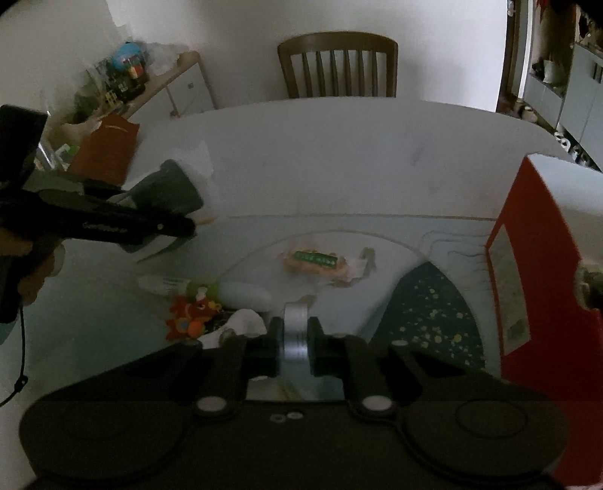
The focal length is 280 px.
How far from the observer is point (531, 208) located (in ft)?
0.437

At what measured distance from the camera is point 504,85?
6.019 ft

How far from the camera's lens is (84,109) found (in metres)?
0.618

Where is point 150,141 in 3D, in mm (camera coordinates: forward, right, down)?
(469, -287, -231)

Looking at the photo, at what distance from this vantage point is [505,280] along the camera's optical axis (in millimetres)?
171

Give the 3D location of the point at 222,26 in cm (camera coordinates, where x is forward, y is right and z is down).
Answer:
(78.2, -28.3, -89.4)

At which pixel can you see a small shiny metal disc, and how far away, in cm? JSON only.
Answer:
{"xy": [296, 332], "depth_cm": 12.8}

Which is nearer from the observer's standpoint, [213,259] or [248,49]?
[213,259]

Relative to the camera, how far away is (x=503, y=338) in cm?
16.3

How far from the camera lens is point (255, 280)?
0.240 metres

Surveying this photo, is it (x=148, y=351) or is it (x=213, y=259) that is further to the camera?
(x=213, y=259)

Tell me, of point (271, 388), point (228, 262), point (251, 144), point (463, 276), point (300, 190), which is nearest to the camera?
point (271, 388)

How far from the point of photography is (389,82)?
2.734ft

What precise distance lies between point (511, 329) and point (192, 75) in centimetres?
117.4

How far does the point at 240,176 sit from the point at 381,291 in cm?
22.0

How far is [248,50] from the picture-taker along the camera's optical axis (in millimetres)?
873

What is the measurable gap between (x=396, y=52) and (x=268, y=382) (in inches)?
40.41

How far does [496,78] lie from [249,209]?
122.2cm
